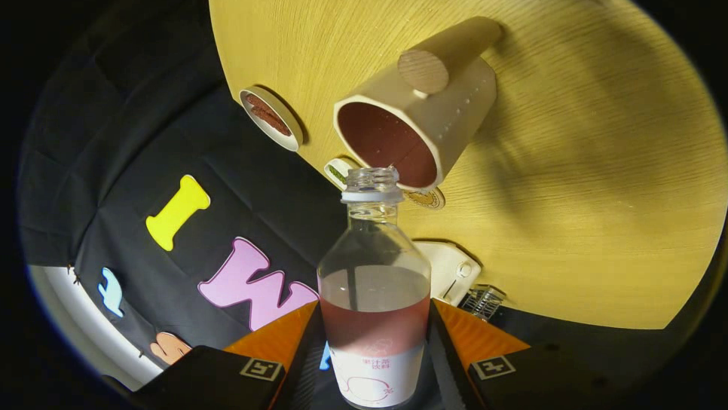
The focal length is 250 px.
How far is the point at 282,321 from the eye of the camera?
11.2cm

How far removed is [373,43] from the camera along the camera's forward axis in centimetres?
19.1

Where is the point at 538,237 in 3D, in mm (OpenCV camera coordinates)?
(232, 50, 269)

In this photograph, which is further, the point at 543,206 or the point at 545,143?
the point at 543,206

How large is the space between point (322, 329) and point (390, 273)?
0.190 feet

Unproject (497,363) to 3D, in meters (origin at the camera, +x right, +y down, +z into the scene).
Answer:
(0.047, 0.066, 0.061)

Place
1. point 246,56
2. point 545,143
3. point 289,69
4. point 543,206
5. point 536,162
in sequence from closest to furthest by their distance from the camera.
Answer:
point 545,143 → point 536,162 → point 543,206 → point 289,69 → point 246,56

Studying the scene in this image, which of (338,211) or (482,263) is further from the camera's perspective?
(338,211)

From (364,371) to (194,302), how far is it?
2.871 ft

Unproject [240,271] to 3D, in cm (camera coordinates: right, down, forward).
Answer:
(-40.4, 24.7, 70.8)

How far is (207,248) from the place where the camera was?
27.74 inches

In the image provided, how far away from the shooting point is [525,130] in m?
0.17

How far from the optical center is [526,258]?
327 millimetres

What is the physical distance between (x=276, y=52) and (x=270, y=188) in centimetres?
54.4

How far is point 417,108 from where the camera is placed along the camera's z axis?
107 mm

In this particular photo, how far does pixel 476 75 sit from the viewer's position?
128 mm

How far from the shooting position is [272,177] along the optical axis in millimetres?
781

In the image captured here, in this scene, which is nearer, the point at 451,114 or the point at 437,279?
the point at 451,114

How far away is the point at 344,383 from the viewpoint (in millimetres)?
119

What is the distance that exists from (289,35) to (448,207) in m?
0.38

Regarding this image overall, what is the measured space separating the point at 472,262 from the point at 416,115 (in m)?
0.44

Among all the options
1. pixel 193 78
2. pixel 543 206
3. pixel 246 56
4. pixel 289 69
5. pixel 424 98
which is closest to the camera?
pixel 424 98

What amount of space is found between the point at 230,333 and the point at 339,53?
0.94 m
